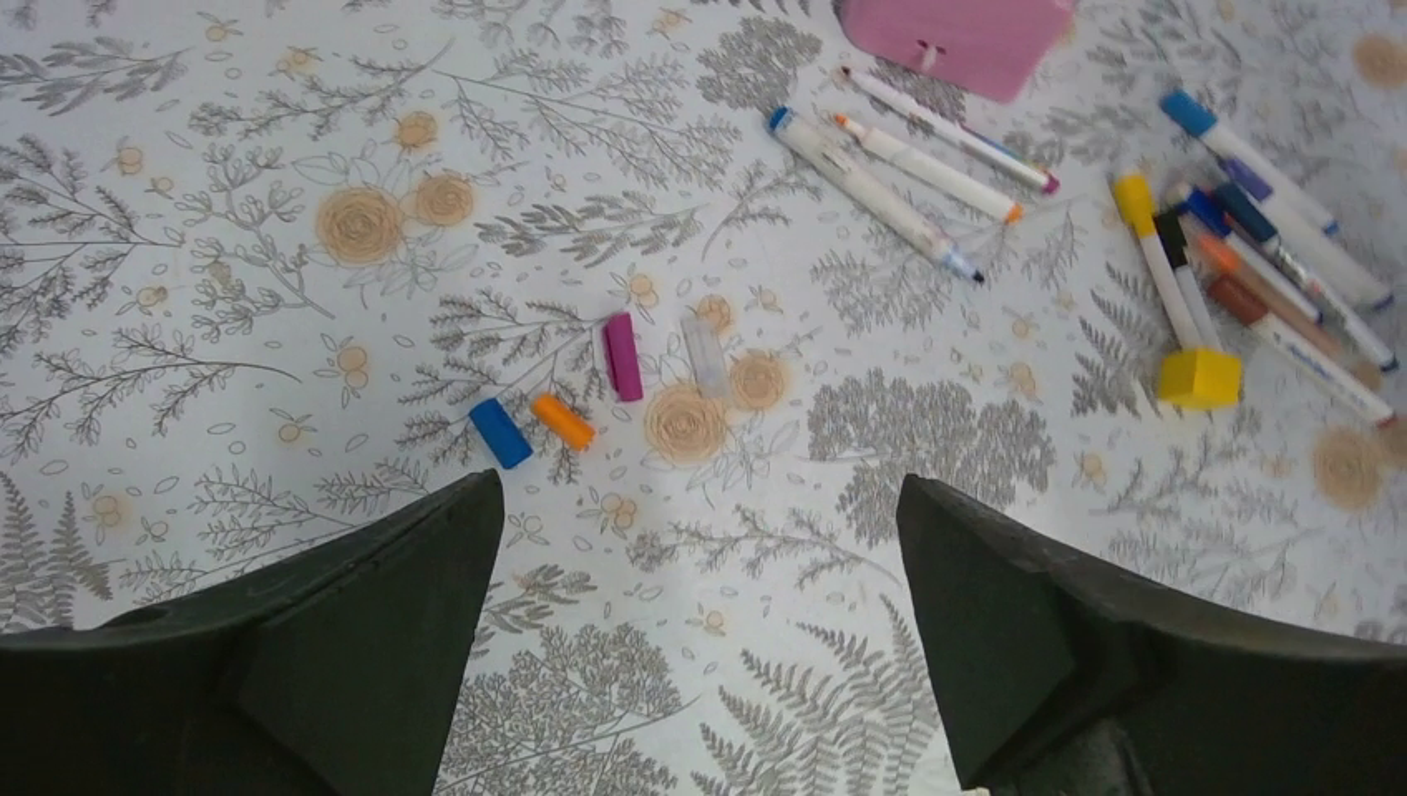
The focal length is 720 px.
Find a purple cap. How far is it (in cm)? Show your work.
Location: (623, 360)
Edge pixels: (615, 315), (628, 400)
Size in the image = sqrt((628 - 615)^2 + (400 - 315)^2) = 86 px
Real size ≈ 4.1 cm
Distance = focal length * real size / size in the image = 720 * 4.1 / 86 = 34.3 cm
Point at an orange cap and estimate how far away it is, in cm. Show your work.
Location: (555, 413)
Edge pixels: (536, 398), (587, 443)
Size in the image = sqrt((587 - 536)^2 + (443 - 398)^2) = 68 px
Real size ≈ 3.1 cm
Distance = focal length * real size / size in the image = 720 * 3.1 / 68 = 32.8 cm
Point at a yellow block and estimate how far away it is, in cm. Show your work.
Location: (1198, 380)
Edge pixels: (1200, 349), (1200, 408)
Size in the image = 408 - 349 = 59 px
Real size ≈ 3.1 cm
Distance = focal length * real size / size in the image = 720 * 3.1 / 59 = 37.8 cm
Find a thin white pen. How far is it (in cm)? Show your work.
Location: (881, 145)
Edge pixels: (835, 119), (1019, 217)
Size in the image = sqrt((1019 - 835)^2 + (217 - 119)^2) = 208 px
Real size ≈ 11.1 cm
Distance = focal length * real size / size in the image = 720 * 11.1 / 208 = 38.4 cm
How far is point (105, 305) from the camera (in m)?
0.32
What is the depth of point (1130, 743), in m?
0.07
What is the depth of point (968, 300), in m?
0.38
